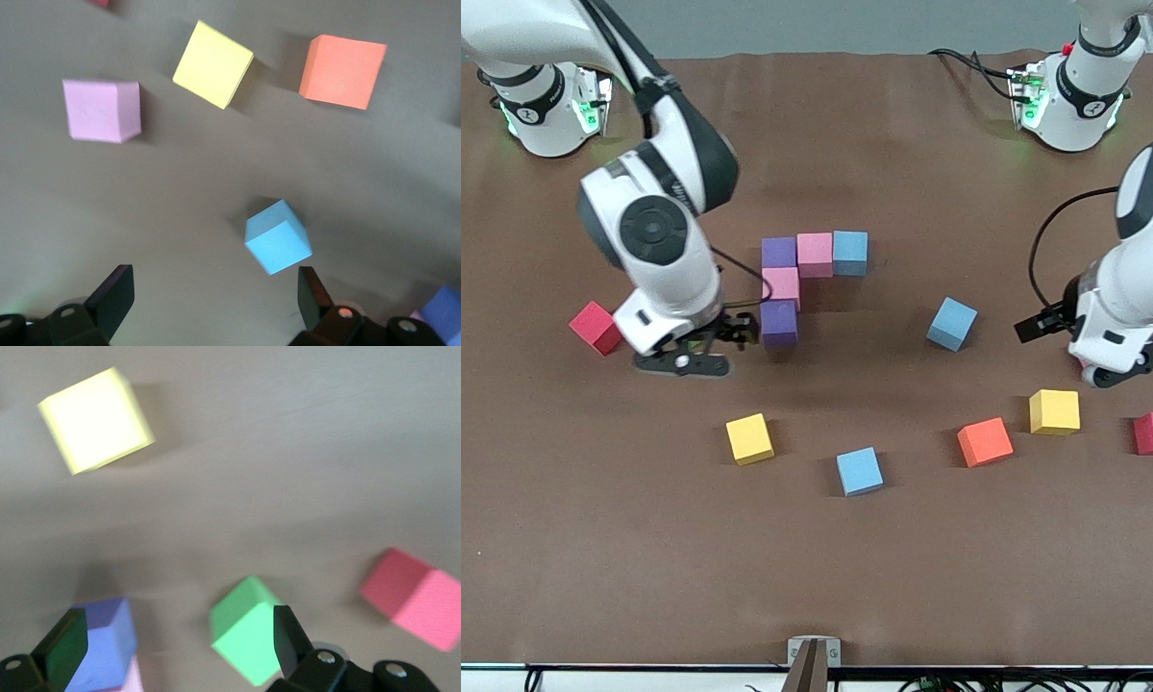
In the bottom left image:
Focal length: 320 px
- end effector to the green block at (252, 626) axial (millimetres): 107
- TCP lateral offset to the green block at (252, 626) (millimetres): right by 57
